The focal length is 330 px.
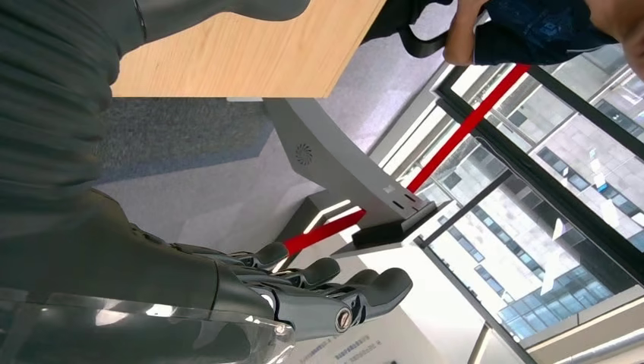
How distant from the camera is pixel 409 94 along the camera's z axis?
3484 millimetres

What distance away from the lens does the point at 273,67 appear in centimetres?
51.8

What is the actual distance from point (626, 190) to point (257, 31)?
4.40 metres

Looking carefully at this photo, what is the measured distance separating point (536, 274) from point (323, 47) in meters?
4.64

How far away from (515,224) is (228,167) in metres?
3.64

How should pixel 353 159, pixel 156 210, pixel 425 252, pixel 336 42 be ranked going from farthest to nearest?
pixel 425 252, pixel 156 210, pixel 353 159, pixel 336 42

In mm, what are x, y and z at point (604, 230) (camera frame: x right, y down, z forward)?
(2825, 447, 3241)

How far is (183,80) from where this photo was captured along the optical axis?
16.64 inches

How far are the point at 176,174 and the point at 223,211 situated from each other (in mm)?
783

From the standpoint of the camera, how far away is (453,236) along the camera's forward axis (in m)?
4.53

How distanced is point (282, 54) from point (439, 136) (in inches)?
174.13

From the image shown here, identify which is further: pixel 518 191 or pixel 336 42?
pixel 518 191

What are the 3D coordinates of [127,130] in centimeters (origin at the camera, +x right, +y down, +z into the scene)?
(-85.7, -24.9, 143.4)

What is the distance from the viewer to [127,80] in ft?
1.22

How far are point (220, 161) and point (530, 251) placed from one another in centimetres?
393.8

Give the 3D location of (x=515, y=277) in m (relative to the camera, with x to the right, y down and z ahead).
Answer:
(2.514, 1.182, 4.219)

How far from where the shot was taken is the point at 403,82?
314.7cm

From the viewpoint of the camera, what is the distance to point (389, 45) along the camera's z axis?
243.5 cm

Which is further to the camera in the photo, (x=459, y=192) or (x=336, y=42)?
(x=459, y=192)

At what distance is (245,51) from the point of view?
0.46 metres

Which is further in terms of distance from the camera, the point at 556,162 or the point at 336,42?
the point at 556,162

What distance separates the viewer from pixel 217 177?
2204 mm

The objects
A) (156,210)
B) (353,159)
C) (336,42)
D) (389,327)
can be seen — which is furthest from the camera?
(389,327)
